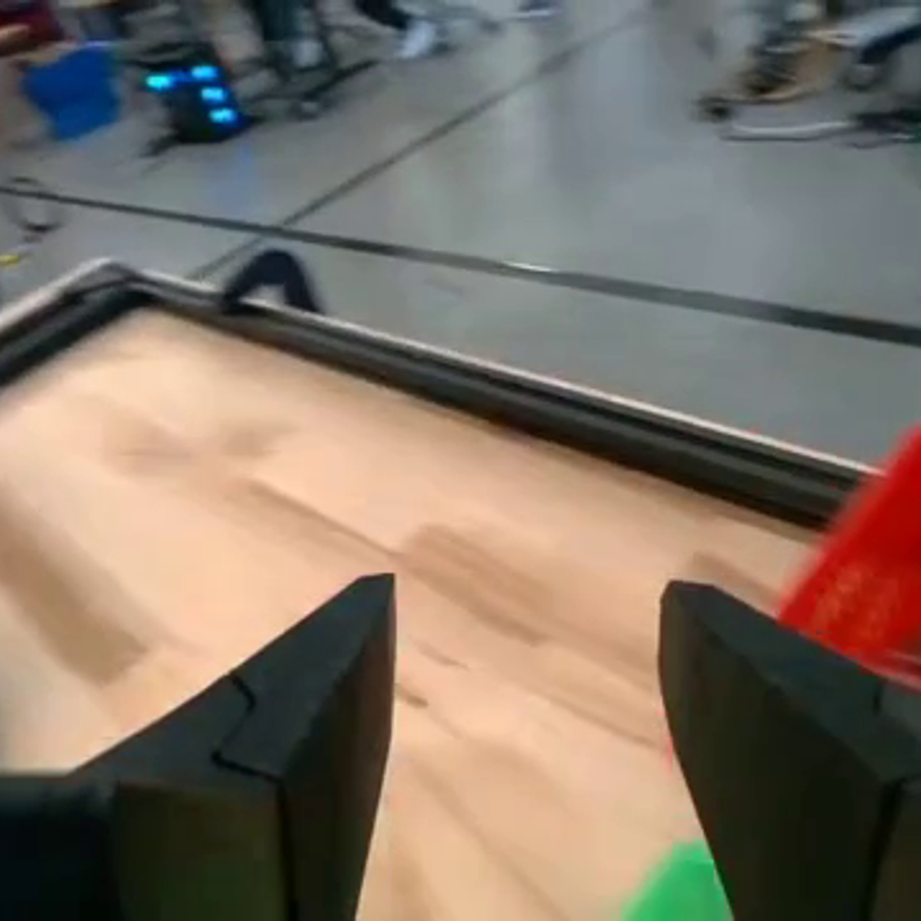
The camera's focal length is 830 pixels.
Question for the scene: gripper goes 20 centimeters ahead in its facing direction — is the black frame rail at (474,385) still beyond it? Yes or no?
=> yes
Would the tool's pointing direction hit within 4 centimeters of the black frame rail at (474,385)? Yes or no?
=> no
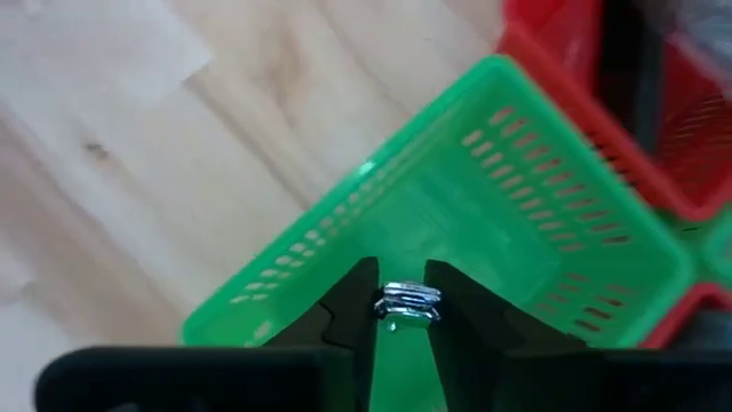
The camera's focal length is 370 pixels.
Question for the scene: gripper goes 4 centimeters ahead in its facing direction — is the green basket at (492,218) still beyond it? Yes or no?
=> yes
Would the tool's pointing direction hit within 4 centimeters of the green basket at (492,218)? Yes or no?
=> no
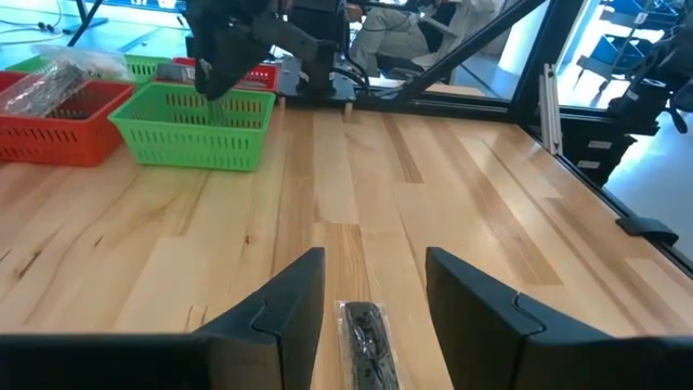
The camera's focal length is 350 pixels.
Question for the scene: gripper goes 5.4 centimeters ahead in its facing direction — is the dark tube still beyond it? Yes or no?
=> yes
